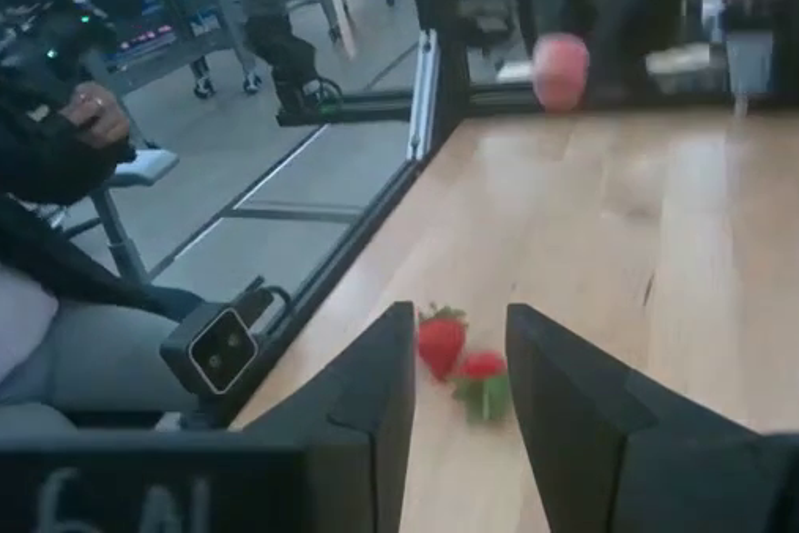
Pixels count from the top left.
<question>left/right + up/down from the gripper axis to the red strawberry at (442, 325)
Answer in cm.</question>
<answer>right 0.5 centimeters; down 9.8 centimeters</answer>
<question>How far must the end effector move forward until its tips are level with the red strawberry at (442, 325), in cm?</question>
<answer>17.9 centimeters</answer>
